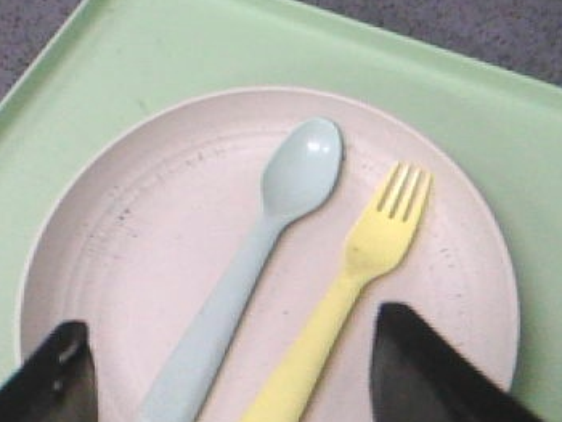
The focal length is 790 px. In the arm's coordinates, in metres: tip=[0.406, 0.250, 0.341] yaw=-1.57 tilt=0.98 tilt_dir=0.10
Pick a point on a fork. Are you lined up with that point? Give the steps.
Fork: pixel (318, 342)
Where the gripper would land if lowered straight down: below the image
Error right in the image ≈ 0.001 m
Error up in the image ≈ 0.082 m
Image right, in the arm's axes = (cos(yaw), sin(yaw)) = (cos(-1.57), sin(-1.57)) = (0.001, -1.000)
Image up, in the arm's axes = (-sin(yaw), cos(yaw)) = (1.000, 0.001)
Move = error right × image right + error up × image up = 0.001 × (0.001, -1.000) + 0.082 × (1.000, 0.001) = (0.082, -0.001) m
Target = tip + move = (0.406, 0.250) + (0.082, -0.001) = (0.488, 0.249) m
Distance to move = √(0.082² + (-0.001)²) = 0.082 m
Lined up (within 0.02 m)? 0.082 ≥ 0.02, so no
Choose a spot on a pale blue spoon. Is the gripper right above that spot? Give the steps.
Pale blue spoon: pixel (238, 288)
Where the gripper would land if lowered straight down: below the image
Error right in the image ≈ -0.032 m
Error up in the image ≈ 0.108 m
Image right, in the arm's axes = (cos(yaw), sin(yaw)) = (cos(-1.57), sin(-1.57)) = (0.001, -1.000)
Image up, in the arm's axes = (-sin(yaw), cos(yaw)) = (1.000, 0.001)
Move = error right × image right + error up × image up = -0.032 × (0.001, -1.000) + 0.108 × (1.000, 0.001) = (0.108, 0.032) m
Target = tip + move = (0.406, 0.250) + (0.108, 0.032) = (0.514, 0.282) m
Distance to move = √(0.108² + 0.032²) = 0.113 m
Lined up (within 0.02 m)? 0.113 ≥ 0.02, so no
